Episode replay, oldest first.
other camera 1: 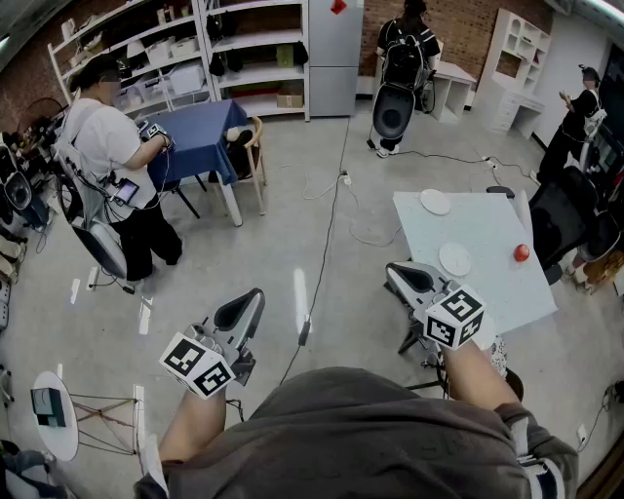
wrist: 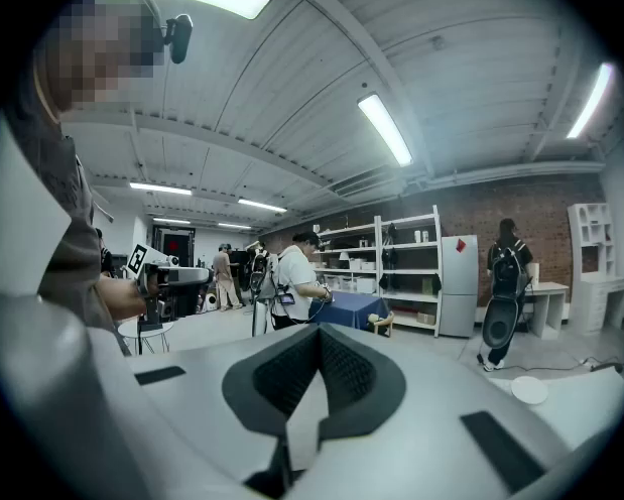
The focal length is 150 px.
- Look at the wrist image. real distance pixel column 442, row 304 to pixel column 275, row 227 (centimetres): 605
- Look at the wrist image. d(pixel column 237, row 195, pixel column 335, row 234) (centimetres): 272
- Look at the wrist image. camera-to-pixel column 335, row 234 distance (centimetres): 354
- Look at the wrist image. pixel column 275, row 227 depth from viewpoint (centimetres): 639
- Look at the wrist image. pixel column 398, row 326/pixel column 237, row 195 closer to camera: pixel column 398, row 326
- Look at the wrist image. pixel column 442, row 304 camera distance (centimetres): 175
